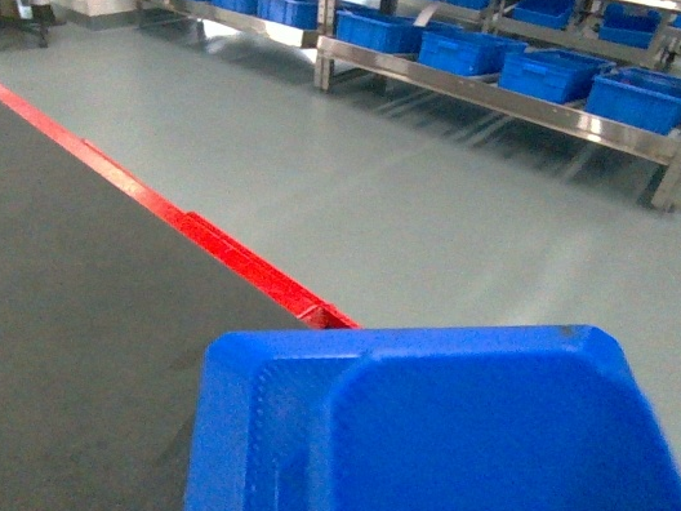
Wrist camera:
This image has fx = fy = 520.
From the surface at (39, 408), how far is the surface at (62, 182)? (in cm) 36.5 centimetres
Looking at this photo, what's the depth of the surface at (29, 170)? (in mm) 666 millimetres
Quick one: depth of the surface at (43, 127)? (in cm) 77.1 centimetres
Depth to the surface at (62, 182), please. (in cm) 65.1 centimetres
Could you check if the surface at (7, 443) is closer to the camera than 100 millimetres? No
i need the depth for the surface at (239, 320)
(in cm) 47.1 centimetres
